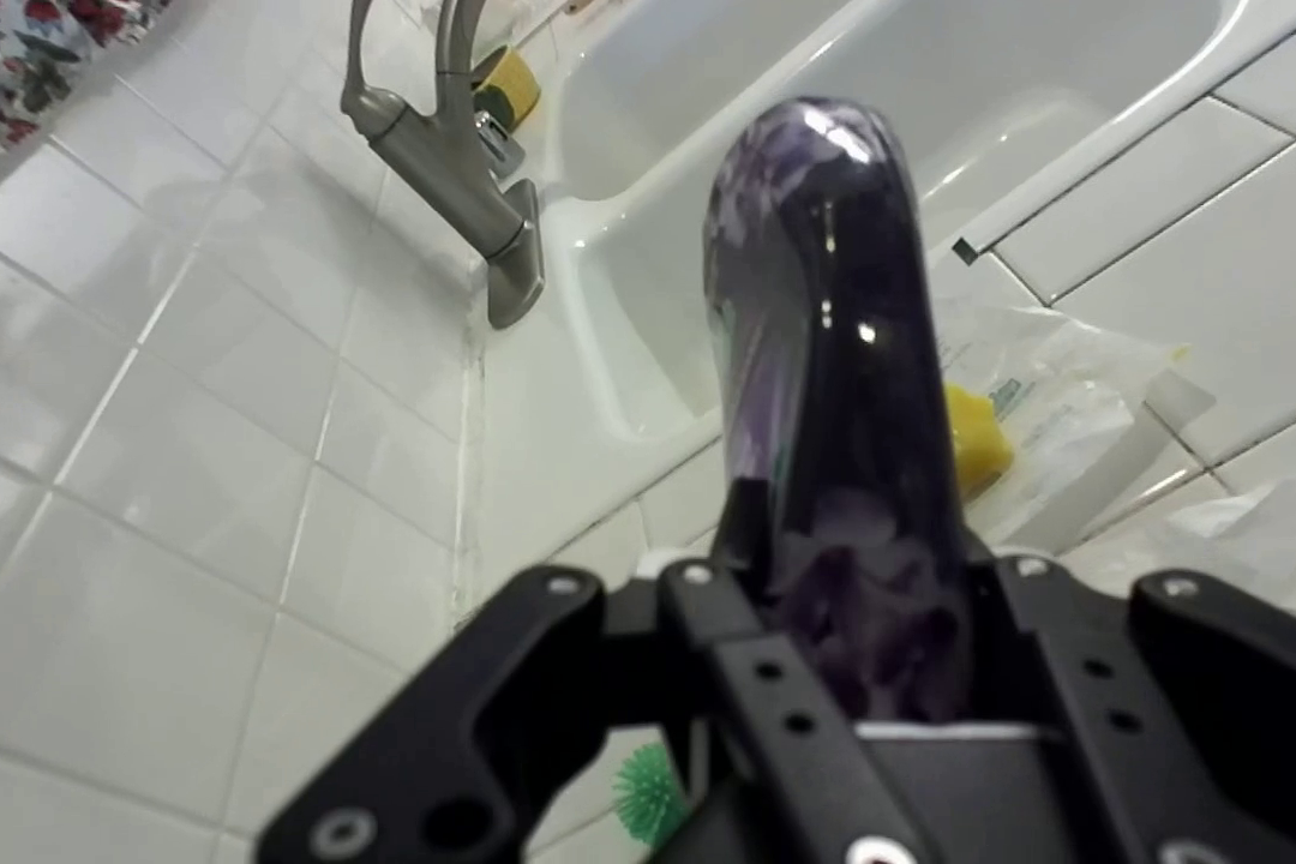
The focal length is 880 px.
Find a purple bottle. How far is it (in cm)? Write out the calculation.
Pixel: (813, 238)
Endpoints: (726, 429), (943, 400)
Apparent size = sqrt((943 - 726)^2 + (429 - 400)^2) = 219 px
Actual size: about 4.1 cm
Depth = focal length * actual size / apparent size = 880 * 4.1 / 219 = 16.5 cm
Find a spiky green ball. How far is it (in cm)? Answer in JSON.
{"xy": [652, 805], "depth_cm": 32.4}
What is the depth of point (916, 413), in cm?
14.1
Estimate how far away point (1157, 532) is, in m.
0.286
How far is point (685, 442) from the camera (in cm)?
50.5
